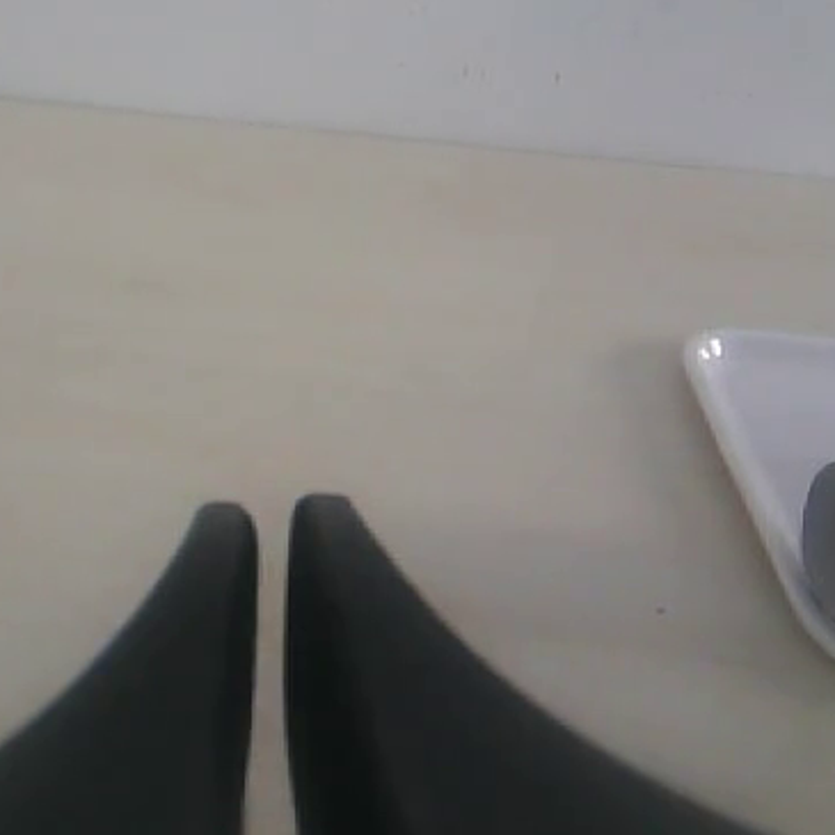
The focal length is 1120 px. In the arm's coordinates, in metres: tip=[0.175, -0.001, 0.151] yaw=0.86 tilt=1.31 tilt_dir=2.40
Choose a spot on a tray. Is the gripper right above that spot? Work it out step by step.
Tray: at (758, 426)
Spot straight below the gripper: below the picture
Gap right in the picture: about 0.213 m
Gap up in the picture: about 0.269 m
Picture right, in the arm's axes = (cos(yaw), sin(yaw)) = (cos(0.86), sin(0.86)) = (0.652, 0.758)
Picture up, in the arm's axes = (-sin(yaw), cos(yaw)) = (-0.758, 0.652)
Move = gap right * picture right + gap up * picture up = 0.213 * (0.652, 0.758) + 0.269 * (-0.758, 0.652) = (-0.065, 0.337) m
Goal = tip + move = (0.175, -0.001) + (-0.065, 0.337) = (0.110, 0.336) m
Length of the move = sqrt((-0.065)^2 + 0.337^2) = 0.343 m
Lined up (within 0.02 m)? 0.343 >= 0.02, so no
